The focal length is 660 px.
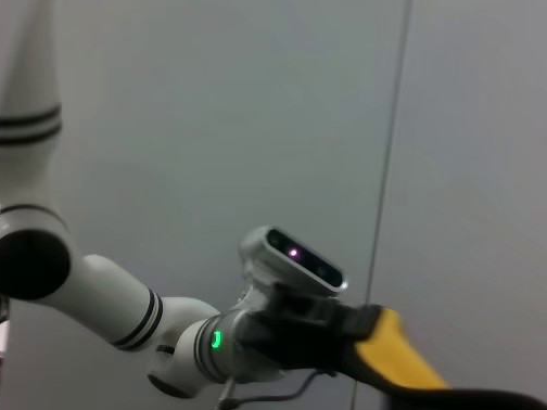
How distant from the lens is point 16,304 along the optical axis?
0.684 m

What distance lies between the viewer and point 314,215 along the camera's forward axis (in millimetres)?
711

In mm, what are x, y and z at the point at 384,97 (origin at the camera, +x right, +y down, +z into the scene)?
(120, -117, 707)

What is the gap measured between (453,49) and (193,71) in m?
0.281

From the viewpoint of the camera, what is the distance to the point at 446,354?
29.30 inches

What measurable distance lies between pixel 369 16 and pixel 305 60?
8.3cm

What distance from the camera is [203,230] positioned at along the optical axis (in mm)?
698

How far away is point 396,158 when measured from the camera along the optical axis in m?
0.715

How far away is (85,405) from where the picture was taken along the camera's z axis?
69.9 centimetres

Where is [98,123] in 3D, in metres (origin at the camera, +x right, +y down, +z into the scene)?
(-0.180, -0.084, 0.677)

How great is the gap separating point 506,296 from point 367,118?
0.257 metres

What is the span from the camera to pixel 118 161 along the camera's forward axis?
682 millimetres

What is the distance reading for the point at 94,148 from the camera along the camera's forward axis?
26.73 inches

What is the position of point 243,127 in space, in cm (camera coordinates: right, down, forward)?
(-3.2, -8.2, 69.3)

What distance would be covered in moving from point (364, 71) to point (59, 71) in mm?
316

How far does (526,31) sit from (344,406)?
0.458m

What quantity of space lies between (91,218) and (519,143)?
47.0 centimetres

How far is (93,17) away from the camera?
0.670 meters
